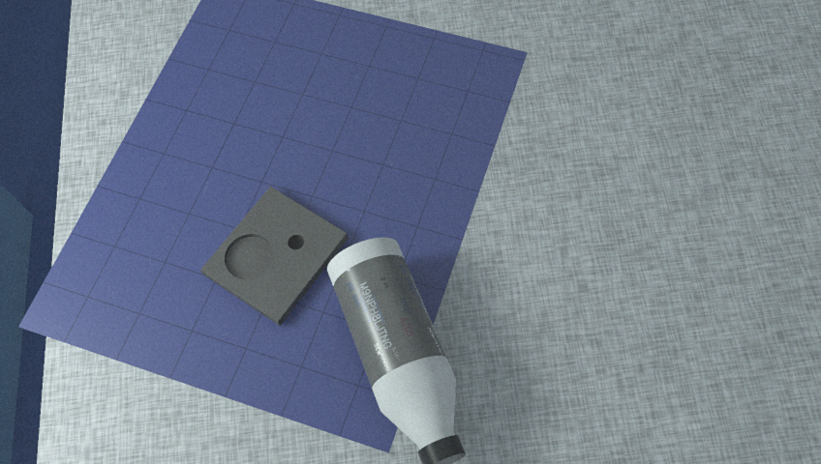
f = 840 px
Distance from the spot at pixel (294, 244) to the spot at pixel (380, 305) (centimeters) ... 11.9
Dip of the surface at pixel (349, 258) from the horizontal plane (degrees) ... 22
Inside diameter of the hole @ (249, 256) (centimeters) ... 3.9
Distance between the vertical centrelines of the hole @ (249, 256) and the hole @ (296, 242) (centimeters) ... 3.8
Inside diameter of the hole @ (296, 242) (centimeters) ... 1.3
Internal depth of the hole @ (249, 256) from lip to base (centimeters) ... 0.5
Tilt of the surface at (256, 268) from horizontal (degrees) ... 0
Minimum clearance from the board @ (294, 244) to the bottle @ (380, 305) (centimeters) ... 1.6
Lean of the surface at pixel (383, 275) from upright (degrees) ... 75
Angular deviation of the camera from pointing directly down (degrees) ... 25
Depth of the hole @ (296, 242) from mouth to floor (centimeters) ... 0.9
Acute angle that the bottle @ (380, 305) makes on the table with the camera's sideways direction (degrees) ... 69
